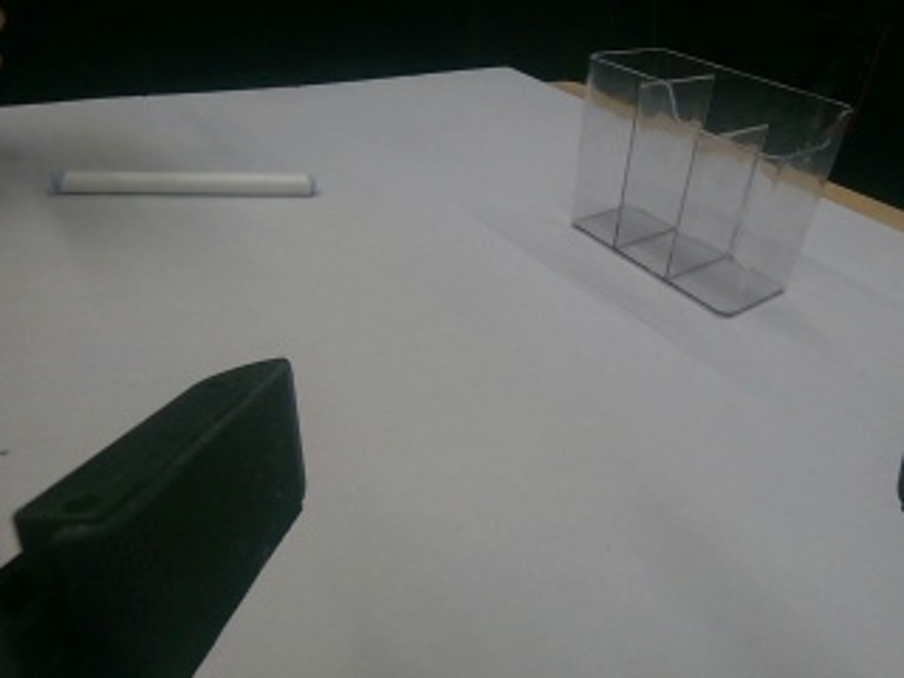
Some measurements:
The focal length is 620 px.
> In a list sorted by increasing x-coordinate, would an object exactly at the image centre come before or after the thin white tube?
after
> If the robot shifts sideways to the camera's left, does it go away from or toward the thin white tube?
toward
